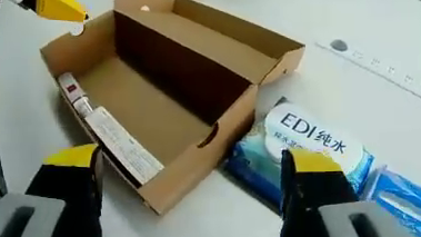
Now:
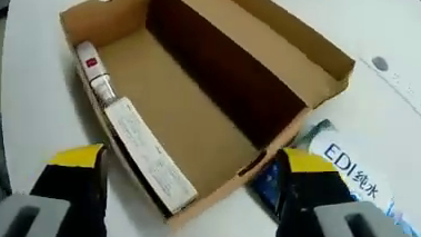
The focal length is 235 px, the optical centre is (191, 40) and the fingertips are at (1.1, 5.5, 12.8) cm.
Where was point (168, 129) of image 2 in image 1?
[138, 125]
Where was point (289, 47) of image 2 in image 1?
[241, 46]
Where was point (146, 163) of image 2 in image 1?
[121, 152]
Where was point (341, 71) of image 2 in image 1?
[282, 52]
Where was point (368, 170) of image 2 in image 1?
[330, 130]
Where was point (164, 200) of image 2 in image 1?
[137, 177]
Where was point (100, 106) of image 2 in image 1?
[82, 119]
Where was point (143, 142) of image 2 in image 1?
[119, 138]
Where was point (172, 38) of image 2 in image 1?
[138, 59]
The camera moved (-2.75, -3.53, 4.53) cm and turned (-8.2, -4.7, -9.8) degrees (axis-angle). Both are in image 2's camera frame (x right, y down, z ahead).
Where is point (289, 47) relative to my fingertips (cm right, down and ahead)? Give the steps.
Match in image 1: (241, 46)
Lens distortion: too large to triangulate
Depth by eye ~ 33.4 cm
Right of the camera ~ 14.8 cm
Down from the camera ~ 1.0 cm
Offset = (right, down, depth) - fingertips = (14.8, 1.0, 33.4) - (1.1, 5.5, 12.8) = (13.7, -4.5, 20.6) cm
Between the fingers? no
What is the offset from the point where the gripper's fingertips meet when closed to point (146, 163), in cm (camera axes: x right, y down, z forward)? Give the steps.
Match in image 1: (121, 152)
Lens distortion: noticeable, but triangulation still works here
Corrected for the turn = (121, 152) rotated by (8.2, 4.7, 9.8) degrees = (131, 101)
Shift in y = 101 - 163 = -62 px
Pixels from centre = 101 - 40 = 61 px
Depth = (focal length * move down - pixels from centre * move ahead) / shift = (235 * (-3.53) - 61 * 4.53) / (-62) = (-829.55 - 276.33) / (-62) = -1105.88 / (-62) = 17.8 cm
Right of the camera ~ -3.9 cm
Down from the camera ~ 10.4 cm
Offset = (right, down, depth) - fingertips = (-3.9, 10.4, 17.8) - (1.1, 5.5, 12.8) = (-5.0, 4.9, 5.0) cm
Between the fingers? no
